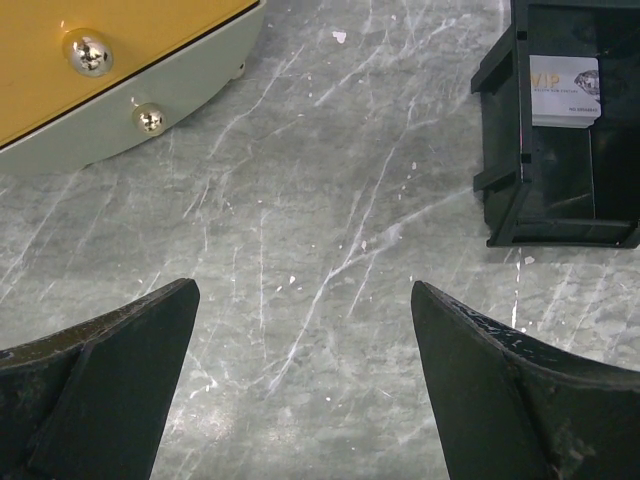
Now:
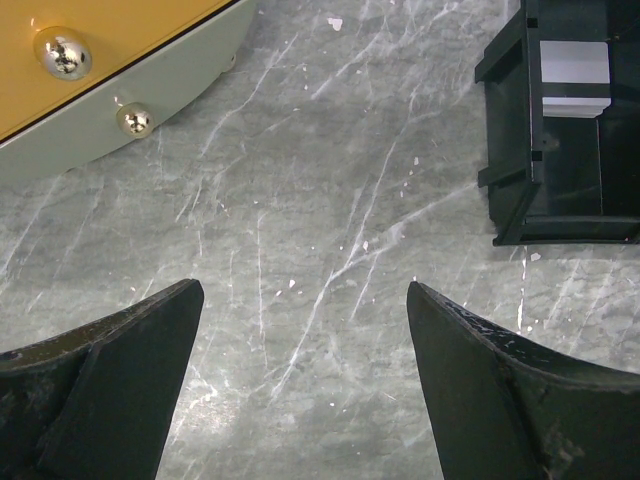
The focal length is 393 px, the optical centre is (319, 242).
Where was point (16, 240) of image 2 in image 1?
[33, 232]
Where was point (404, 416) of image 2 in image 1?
[399, 413]
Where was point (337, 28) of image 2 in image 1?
[341, 41]
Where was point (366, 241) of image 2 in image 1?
[364, 241]
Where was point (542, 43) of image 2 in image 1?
[532, 56]
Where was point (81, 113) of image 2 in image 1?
[100, 110]
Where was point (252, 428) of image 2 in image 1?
[249, 420]
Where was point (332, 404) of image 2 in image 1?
[328, 399]
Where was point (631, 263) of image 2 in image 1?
[624, 268]
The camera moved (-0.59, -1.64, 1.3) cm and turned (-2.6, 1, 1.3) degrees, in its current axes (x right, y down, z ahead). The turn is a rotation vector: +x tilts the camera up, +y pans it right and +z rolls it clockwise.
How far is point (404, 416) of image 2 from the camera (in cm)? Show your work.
Same point in image 1: (399, 413)
Lens distortion: small
With the camera's turn undone = (399, 413) rotated by (2.6, -1, -1.3) degrees = (394, 390)
Parallax in y = 390 - 416 = -26 px
Pixels from centre = 390 - 242 = 148 px
Depth = (focal length · move down - pixels from centre · move ahead) / parallax = (393 · (-1.64) - 148 · 1.3) / (-26) = (-644.52 - 192.4) / (-26) = -836.92 / (-26) = 32.2 cm
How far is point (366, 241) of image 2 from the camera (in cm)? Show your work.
Same point in image 1: (364, 241)
Lens distortion: small
With the camera's turn undone = (364, 241) rotated by (2.6, -1, -1.3) degrees = (357, 222)
Parallax in y = 222 - 241 = -19 px
Pixels from centre = 222 - 242 = -20 px
Depth = (focal length · move down - pixels from centre · move ahead) / parallax = (393 · (-1.64) - (-20) · 1.3) / (-19) = (-644.52 - (-26)) / (-19) = -618.52 / (-19) = 32.6 cm
